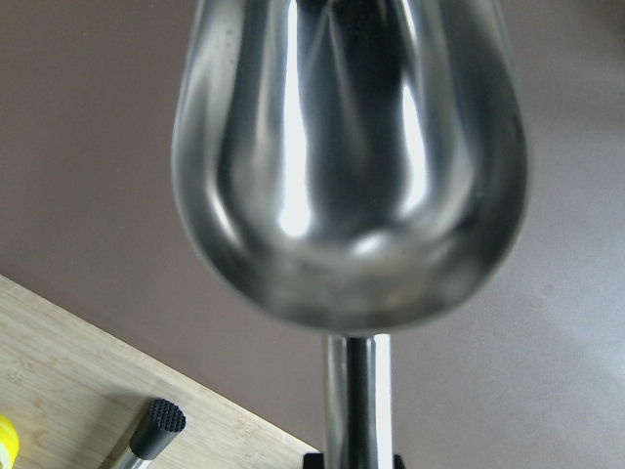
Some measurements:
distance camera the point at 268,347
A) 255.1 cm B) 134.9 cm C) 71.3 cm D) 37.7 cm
D)
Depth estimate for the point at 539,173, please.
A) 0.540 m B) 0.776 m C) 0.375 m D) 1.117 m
C)
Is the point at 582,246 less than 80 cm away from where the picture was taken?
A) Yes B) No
A)
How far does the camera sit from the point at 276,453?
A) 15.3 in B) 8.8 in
A)
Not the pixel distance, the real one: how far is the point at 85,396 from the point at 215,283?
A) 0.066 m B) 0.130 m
B)
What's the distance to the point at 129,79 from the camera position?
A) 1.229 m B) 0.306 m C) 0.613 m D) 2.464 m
B)
